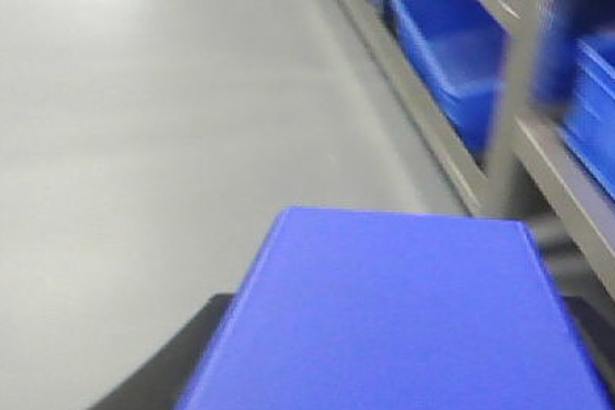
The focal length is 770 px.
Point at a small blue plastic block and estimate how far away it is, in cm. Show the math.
Pixel: (395, 398)
Edges: (191, 382), (598, 382)
Span in pixels = 598 - 191 = 407 px
Real span ≈ 4.8 cm
Depth = focal length · real span / span in pixels = 770 · 4.8 / 407 = 9.1 cm
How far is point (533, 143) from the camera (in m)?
1.172
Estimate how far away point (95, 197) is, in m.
1.562
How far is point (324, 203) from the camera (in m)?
1.591
